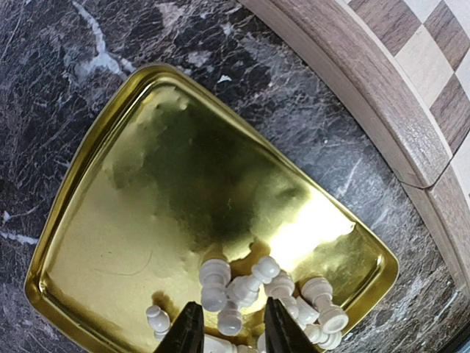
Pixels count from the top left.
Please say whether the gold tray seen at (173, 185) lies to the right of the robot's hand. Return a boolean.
False
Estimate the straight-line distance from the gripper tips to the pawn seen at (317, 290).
5.2 cm
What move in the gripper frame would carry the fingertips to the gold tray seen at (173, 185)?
2.8 cm left / 3.6 cm up / 4.2 cm forward
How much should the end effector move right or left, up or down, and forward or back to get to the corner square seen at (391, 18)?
6.9 cm right / 11.8 cm up / 3.9 cm forward
